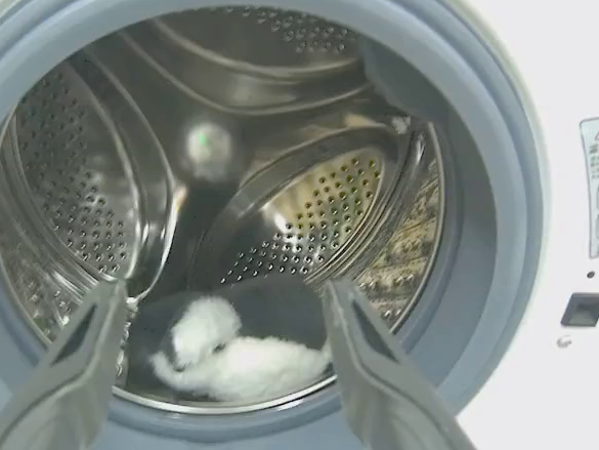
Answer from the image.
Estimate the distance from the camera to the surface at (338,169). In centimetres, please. About 65.9 centimetres
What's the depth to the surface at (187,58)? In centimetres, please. About 56.9 centimetres
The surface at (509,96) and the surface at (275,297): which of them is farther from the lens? The surface at (275,297)
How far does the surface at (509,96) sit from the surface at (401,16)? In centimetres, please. About 6.7 centimetres
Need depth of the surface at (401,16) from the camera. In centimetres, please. About 23.1 centimetres
